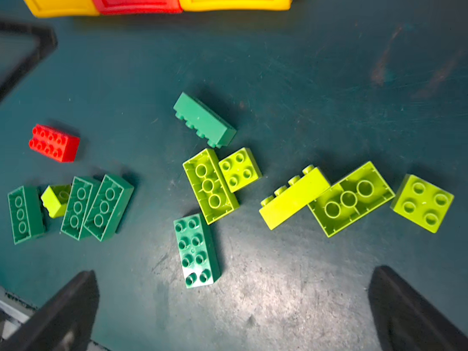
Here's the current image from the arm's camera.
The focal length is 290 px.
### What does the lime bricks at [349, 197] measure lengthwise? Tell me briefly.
Estimated 0.067 m.

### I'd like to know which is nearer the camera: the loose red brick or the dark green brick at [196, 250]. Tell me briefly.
Looks like the dark green brick.

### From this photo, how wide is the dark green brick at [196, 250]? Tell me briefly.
The dark green brick at [196, 250]: about 0.037 m.

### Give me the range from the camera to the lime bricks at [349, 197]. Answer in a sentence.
It's about 0.254 m away.

